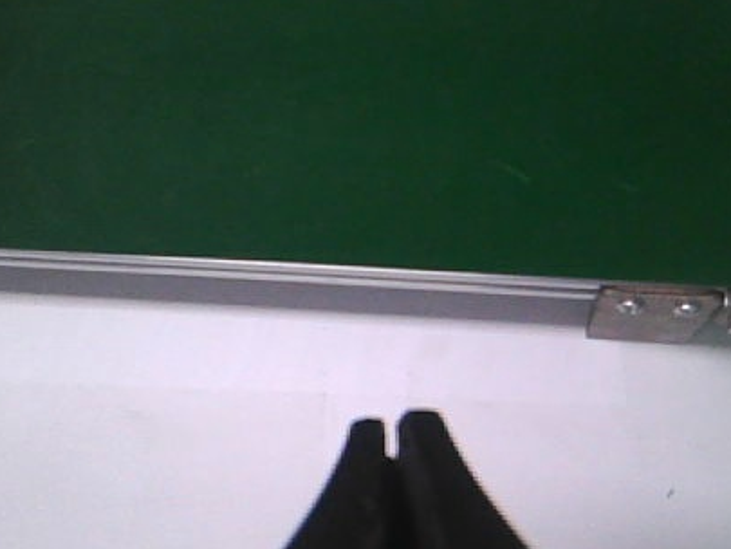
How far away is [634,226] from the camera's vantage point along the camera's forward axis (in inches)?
9.98

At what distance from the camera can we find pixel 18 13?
0.30 metres

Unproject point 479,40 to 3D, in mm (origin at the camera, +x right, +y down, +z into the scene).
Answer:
(36, -73, 275)

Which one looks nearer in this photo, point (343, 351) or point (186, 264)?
point (186, 264)

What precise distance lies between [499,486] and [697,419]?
0.07 meters

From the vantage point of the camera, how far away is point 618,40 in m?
0.27

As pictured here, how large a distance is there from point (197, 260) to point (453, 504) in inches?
7.63

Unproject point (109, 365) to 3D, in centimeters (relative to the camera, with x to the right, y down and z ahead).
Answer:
(-9.6, 3.4, 33.9)

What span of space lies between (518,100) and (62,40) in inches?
5.97

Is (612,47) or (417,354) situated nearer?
(612,47)

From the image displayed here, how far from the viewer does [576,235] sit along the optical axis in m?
0.26

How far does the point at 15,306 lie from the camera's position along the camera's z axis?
351 millimetres

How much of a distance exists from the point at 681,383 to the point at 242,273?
155mm

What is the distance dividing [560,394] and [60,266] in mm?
172

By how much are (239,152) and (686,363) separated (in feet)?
0.56

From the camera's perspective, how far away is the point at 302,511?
0.32 meters

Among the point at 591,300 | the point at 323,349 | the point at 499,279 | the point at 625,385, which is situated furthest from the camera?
the point at 323,349

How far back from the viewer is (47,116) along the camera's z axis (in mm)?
290

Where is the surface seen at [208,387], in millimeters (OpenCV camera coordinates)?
(-58, 42, 332)

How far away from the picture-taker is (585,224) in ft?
0.84

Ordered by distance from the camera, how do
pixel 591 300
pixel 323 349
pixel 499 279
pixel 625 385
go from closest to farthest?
pixel 499 279, pixel 591 300, pixel 625 385, pixel 323 349

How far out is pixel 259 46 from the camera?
0.937 ft

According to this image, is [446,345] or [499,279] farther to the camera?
[446,345]
